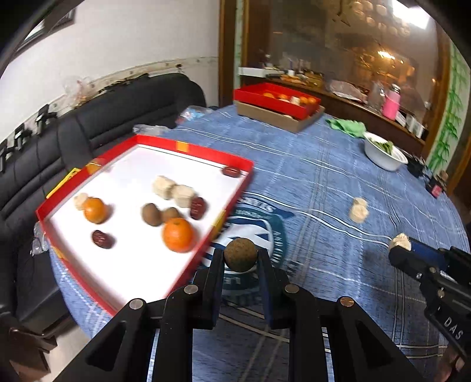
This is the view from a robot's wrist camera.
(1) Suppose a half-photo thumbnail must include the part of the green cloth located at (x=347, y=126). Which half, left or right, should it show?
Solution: right
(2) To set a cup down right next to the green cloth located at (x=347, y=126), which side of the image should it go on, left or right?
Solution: right
